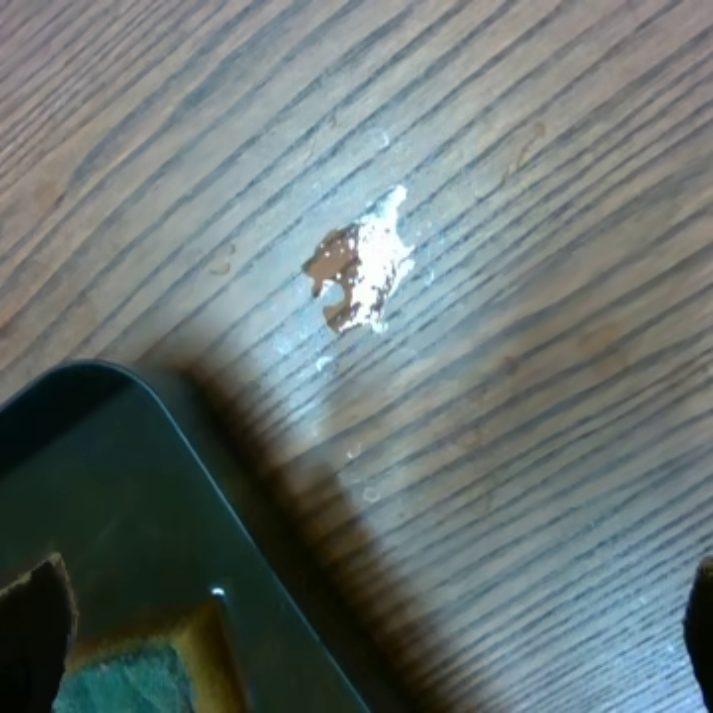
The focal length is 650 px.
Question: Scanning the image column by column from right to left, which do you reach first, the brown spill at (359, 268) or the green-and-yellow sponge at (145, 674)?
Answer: the brown spill

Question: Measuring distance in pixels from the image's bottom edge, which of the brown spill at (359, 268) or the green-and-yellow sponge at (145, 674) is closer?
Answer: the green-and-yellow sponge

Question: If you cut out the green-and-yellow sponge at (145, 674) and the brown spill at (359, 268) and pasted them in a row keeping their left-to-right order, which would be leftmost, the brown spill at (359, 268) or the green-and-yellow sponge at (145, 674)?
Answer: the green-and-yellow sponge

